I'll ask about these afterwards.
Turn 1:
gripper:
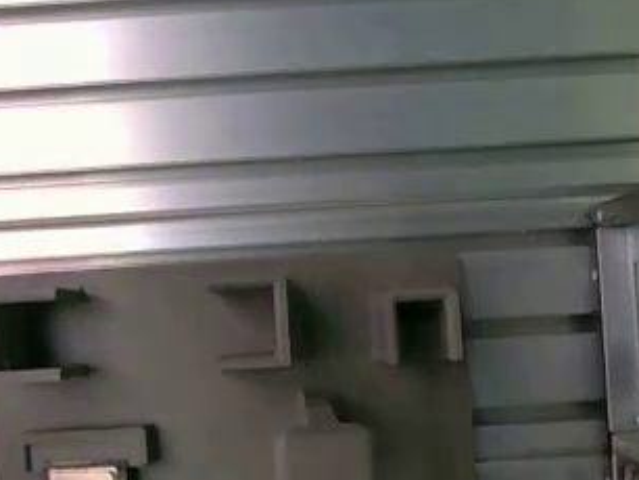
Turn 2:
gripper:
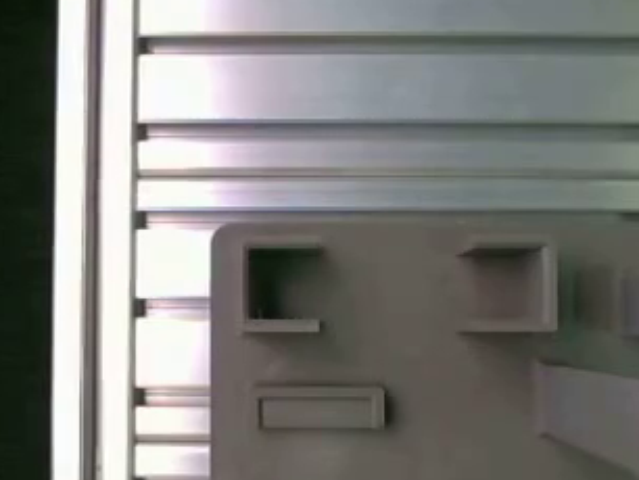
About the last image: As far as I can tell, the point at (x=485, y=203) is fifteen inches from the camera.
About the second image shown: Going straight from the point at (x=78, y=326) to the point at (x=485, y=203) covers eight inches.
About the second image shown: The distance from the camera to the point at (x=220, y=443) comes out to fourteen inches.
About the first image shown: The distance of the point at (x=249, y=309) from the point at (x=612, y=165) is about seven inches.
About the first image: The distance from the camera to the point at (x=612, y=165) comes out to fifteen inches.
